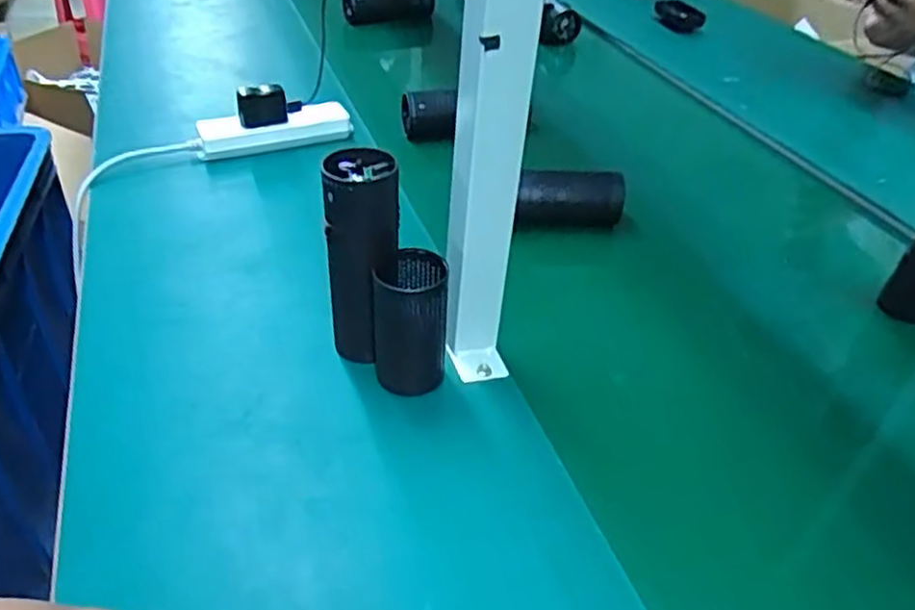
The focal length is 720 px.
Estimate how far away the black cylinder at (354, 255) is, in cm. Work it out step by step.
Opposite edges: (358, 147), (365, 364)
Real size ~ 17.0 cm
Size in the image = sqrt((365 - 358)**2 + (364 - 147)**2) = 217 px
Distance from the camera = focal length * real size / size in the image = 720 * 17.0 / 217 = 56.4 cm
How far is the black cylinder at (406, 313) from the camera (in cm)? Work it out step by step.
Opposite edges: (410, 248), (410, 398)
Real size ~ 11.5 cm
Size in the image = 398 - 248 = 150 px
Distance from the camera = focal length * real size / size in the image = 720 * 11.5 / 150 = 55.2 cm
